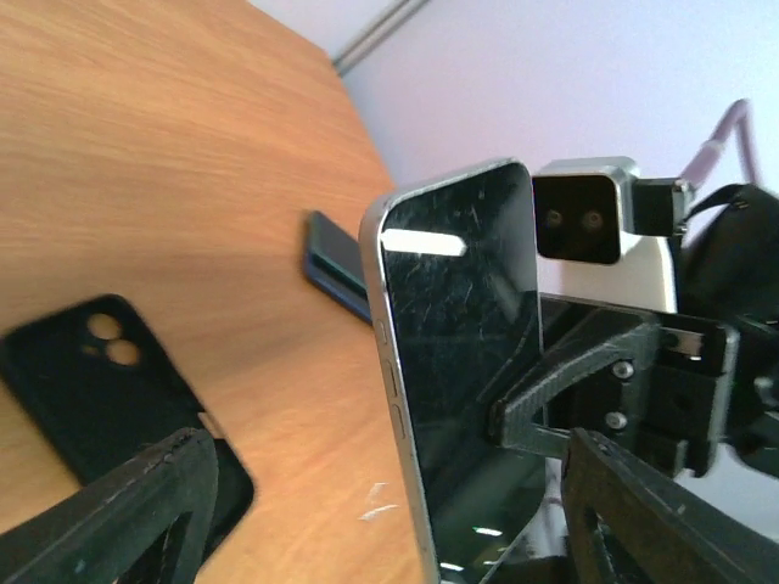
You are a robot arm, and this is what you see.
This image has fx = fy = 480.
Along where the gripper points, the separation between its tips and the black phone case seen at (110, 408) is 12.4 centimetres.
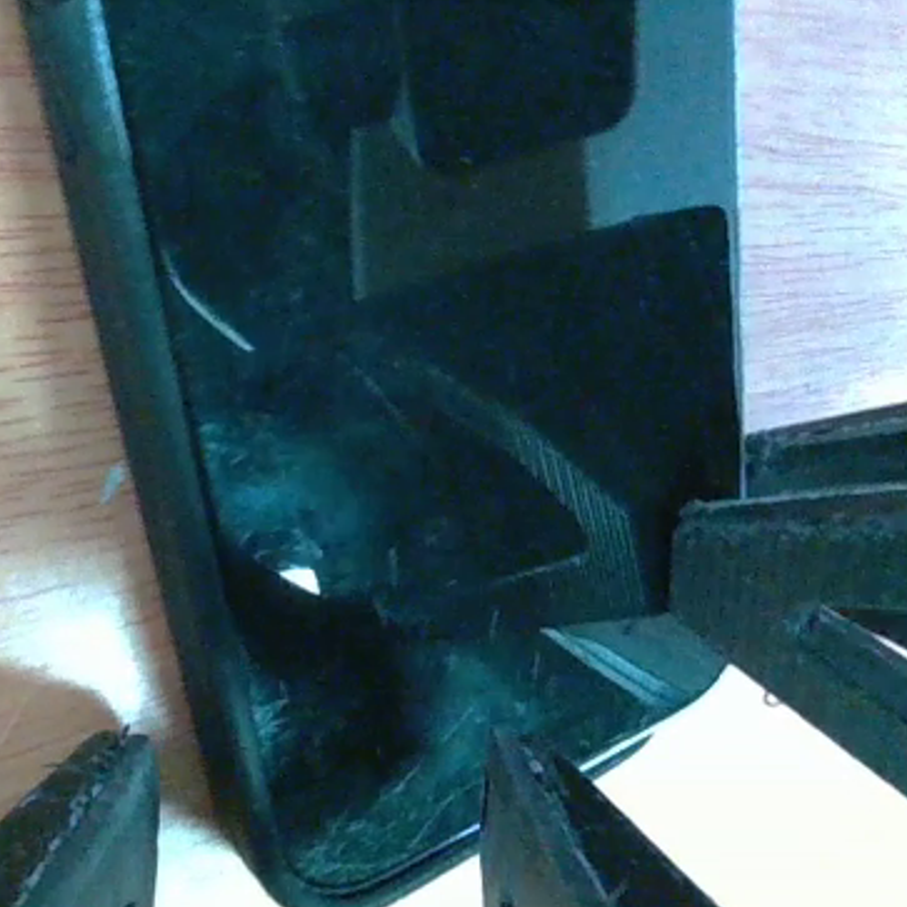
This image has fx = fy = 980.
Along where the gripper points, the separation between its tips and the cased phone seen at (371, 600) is 1.3 centimetres.
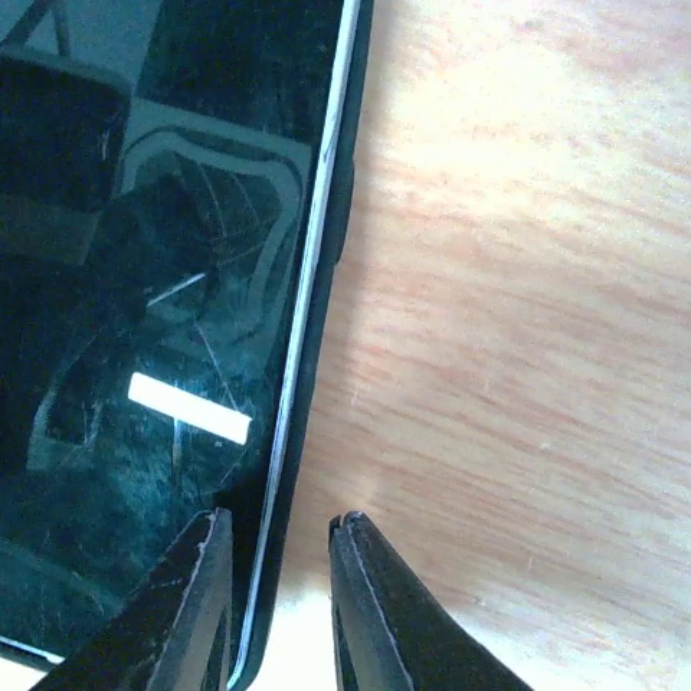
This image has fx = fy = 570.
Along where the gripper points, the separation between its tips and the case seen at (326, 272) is 2.0 centimetres.
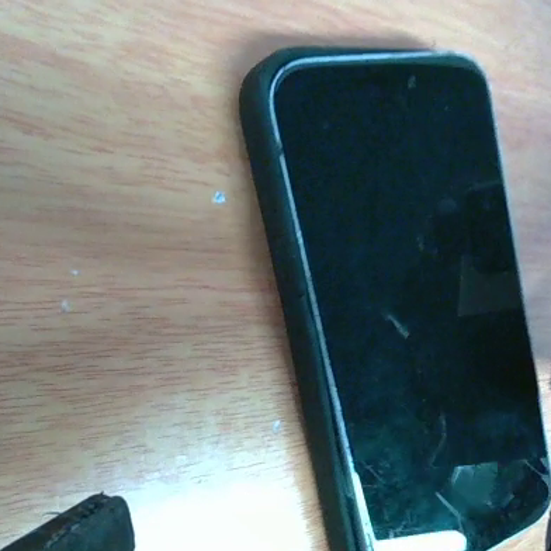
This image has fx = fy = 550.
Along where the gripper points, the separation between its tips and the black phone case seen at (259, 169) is 6.8 centimetres.
